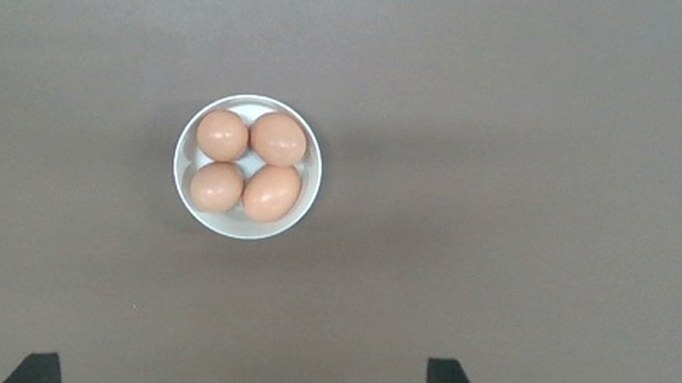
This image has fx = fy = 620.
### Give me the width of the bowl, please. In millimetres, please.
Roughly 120 millimetres.

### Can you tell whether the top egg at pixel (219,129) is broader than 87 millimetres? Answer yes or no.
no

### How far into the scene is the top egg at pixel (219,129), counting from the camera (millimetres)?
About 493 millimetres from the camera.

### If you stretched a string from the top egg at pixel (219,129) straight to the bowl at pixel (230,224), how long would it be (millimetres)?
82 millimetres

